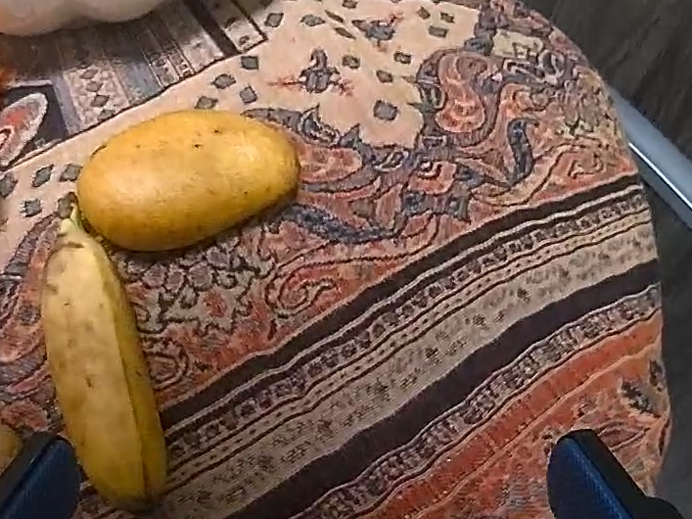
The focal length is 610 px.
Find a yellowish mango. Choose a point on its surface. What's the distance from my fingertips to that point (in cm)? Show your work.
Where the fingertips would meet: at (317, 429), depth: about 12.9 cm
Yellowish mango: at (175, 178), depth: about 18.9 cm
Forward = object depth - fingertip depth = 18.9 - 12.9 = 6.0 cm
Right of the fingertips: about -4.5 cm
Down from the fingertips: about -6.3 cm
Distance = sqrt(forward^2 + right^2 + down^2) = sqrt(6.0^2 + (-4.5)^2 + (-6.3)^2) = 9.8 cm
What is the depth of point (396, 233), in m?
0.22
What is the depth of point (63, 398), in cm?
16.2
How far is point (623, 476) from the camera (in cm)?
8.8
